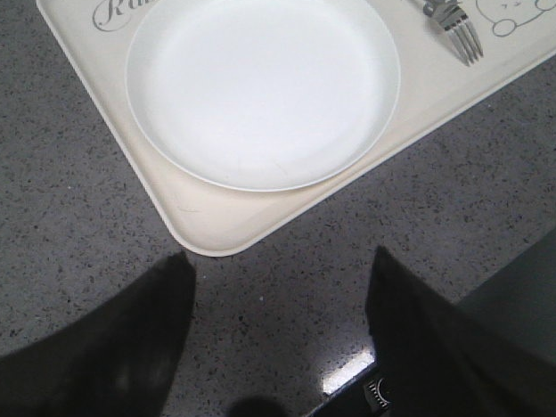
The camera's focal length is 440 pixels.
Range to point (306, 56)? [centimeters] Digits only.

31.8

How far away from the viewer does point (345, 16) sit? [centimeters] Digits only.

32.3

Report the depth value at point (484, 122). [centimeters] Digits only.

30.4

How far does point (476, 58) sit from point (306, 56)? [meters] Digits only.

0.125

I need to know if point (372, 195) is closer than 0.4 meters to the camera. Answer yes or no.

yes

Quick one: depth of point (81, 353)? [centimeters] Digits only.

7.3

